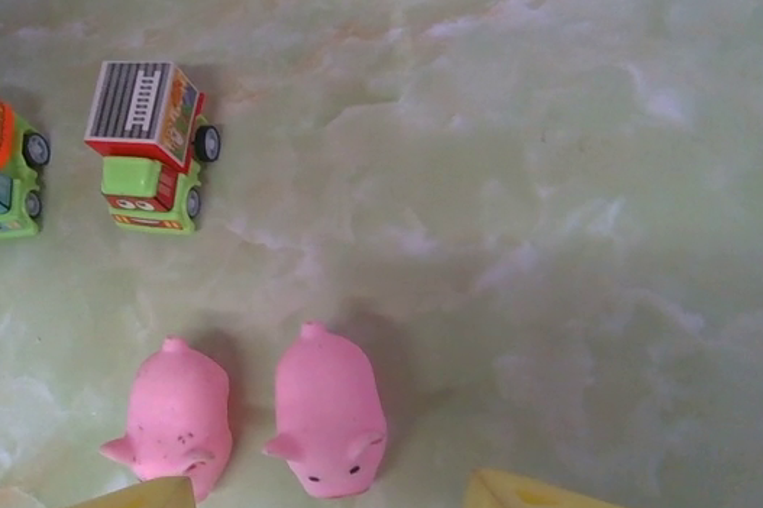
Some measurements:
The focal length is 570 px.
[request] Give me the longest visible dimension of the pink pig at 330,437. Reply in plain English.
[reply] Estimated 4.5 cm.
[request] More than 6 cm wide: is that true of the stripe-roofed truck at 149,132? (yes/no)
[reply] No
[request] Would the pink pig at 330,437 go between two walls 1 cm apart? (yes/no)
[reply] No
